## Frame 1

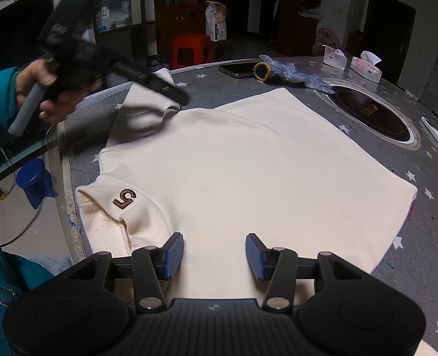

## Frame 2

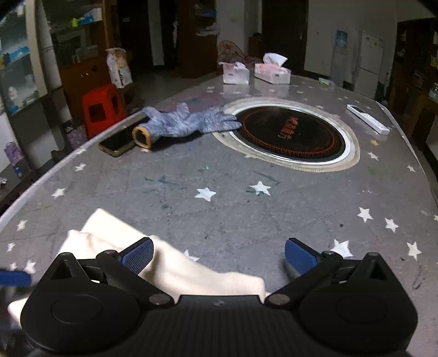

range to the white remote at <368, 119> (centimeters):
41.4
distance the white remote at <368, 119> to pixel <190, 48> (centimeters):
363.3
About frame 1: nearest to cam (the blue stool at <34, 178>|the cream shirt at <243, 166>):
cream shirt
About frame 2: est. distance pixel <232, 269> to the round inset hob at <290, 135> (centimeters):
28.7
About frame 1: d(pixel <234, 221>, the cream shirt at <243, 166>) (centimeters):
6.7
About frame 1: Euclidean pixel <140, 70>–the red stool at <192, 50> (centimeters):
192.0
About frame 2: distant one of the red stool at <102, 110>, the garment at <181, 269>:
red stool
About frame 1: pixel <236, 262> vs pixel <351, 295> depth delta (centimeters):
10.3
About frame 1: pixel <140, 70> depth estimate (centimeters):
17.1
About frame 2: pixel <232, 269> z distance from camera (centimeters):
17.3
